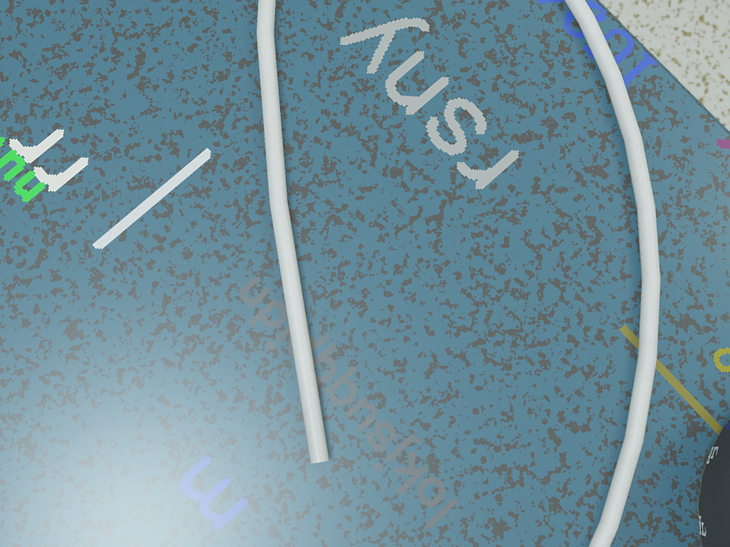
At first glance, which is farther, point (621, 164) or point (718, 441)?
point (621, 164)

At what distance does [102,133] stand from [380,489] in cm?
13.2

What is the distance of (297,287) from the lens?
269 mm

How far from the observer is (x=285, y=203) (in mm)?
273

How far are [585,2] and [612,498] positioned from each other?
145mm

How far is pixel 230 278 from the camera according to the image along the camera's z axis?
27.4 cm

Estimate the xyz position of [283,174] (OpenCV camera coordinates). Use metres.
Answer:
(-0.024, -0.029, 0.275)

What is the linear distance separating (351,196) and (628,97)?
0.087 metres

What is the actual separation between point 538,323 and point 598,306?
0.018 metres

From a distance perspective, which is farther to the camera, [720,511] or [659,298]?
[659,298]

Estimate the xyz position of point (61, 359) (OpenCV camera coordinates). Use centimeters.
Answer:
(-8.7, 2.5, 27.0)

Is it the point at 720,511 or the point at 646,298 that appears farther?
the point at 646,298

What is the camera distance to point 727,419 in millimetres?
267

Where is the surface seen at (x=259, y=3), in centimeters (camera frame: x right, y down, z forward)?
(-3.2, -8.1, 28.3)

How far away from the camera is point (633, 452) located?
0.856 ft

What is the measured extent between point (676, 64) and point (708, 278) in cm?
105.3

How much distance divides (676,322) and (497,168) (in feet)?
0.224

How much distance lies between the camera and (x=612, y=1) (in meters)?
1.256

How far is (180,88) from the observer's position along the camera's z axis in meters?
0.283

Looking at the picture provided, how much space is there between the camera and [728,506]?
0.238 metres

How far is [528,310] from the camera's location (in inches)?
10.72
